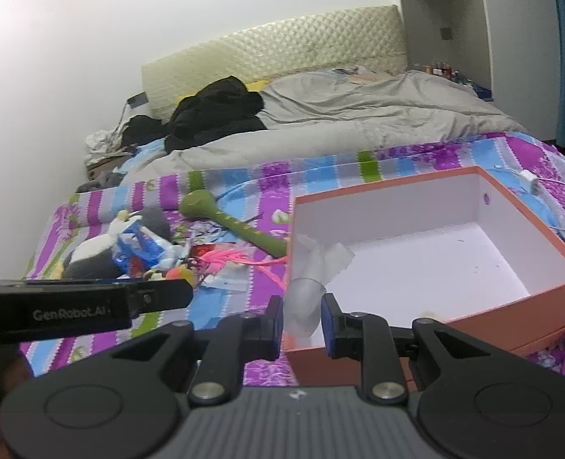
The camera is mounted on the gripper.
closer to viewer the point at (x=85, y=135) vs the point at (x=50, y=174): the point at (x=50, y=174)
the point at (x=218, y=135) depth (from camera): 110 cm
the point at (x=542, y=139) depth value: 159 cm
viewer distance to the point at (x=219, y=376): 6 cm
the point at (x=218, y=135) / the point at (x=85, y=135) distance: 135 cm
the point at (x=347, y=318) z-depth: 10 cm
